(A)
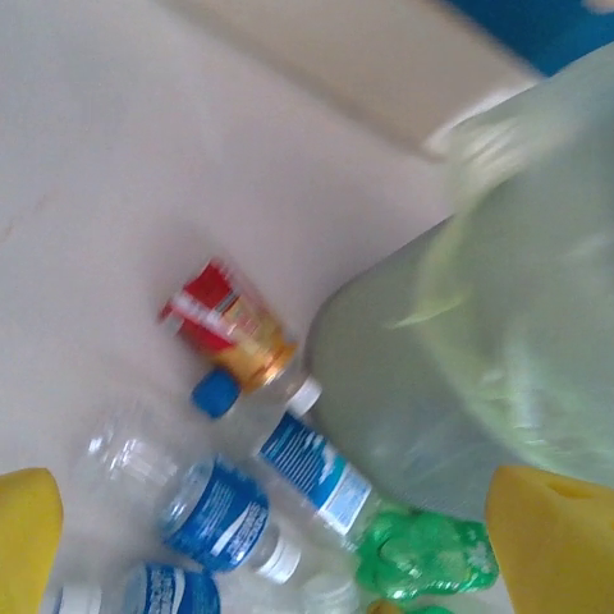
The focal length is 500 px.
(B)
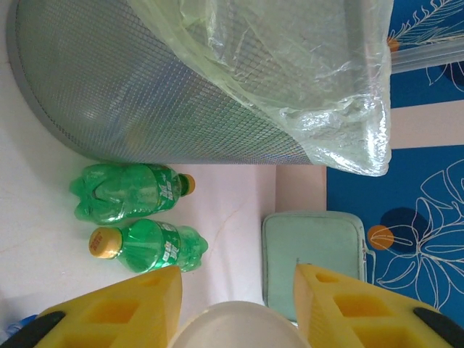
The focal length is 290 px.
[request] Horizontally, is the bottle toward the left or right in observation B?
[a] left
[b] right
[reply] a
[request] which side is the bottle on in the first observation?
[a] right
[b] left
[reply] a
